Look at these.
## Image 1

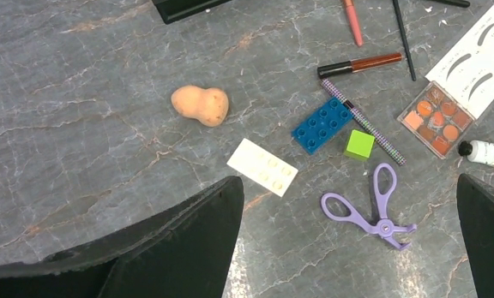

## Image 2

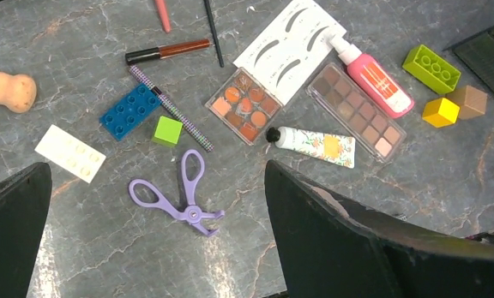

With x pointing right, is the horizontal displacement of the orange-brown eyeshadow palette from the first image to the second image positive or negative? negative
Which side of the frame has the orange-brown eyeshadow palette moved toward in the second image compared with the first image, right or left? left
